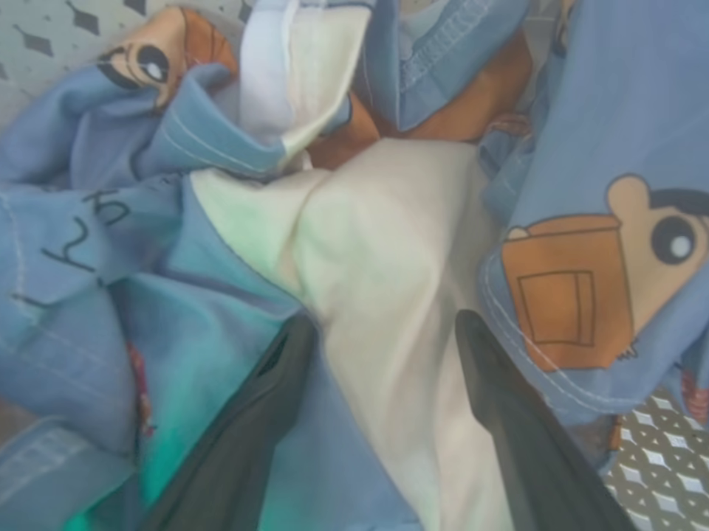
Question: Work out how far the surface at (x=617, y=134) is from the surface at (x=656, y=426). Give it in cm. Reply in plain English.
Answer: Around 16 cm.

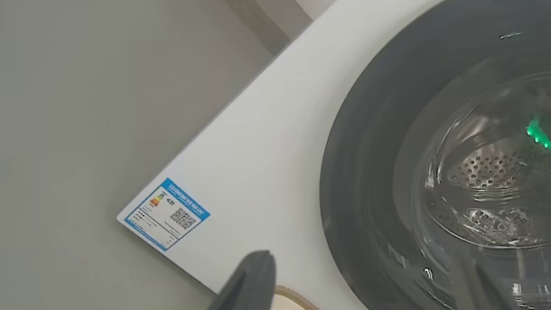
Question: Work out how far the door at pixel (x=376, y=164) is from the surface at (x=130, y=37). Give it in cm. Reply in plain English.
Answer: Around 62 cm.

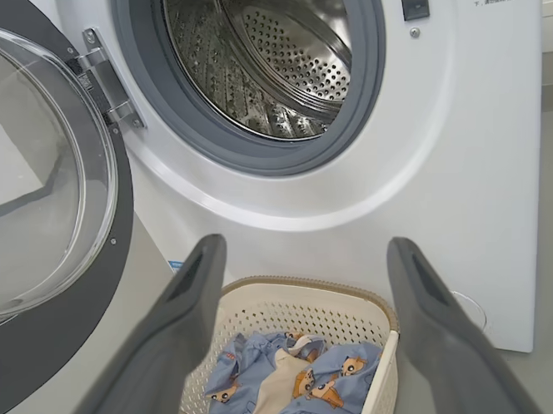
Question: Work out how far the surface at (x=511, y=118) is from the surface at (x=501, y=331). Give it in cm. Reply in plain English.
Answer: Around 29 cm.

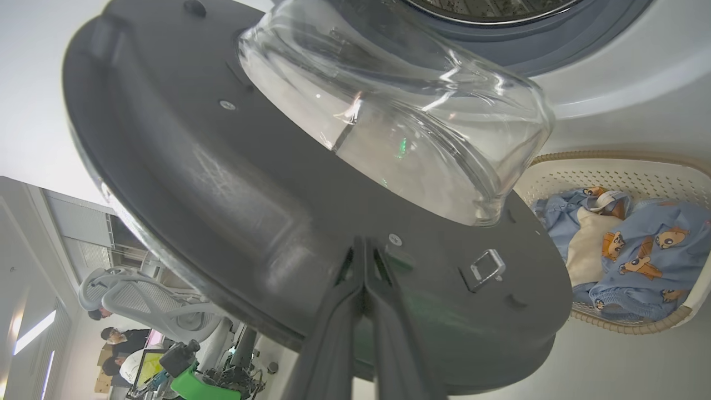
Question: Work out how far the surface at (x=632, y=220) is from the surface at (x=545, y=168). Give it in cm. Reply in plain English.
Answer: Around 15 cm.

